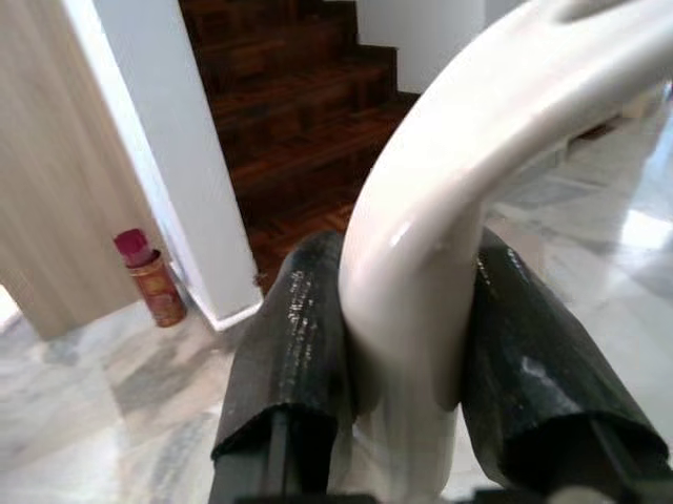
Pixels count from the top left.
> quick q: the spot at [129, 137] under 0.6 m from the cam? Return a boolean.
False
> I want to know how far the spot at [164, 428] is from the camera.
About 0.979 m.
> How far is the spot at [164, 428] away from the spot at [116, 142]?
About 0.768 m.
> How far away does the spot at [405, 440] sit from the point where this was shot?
About 0.077 m.
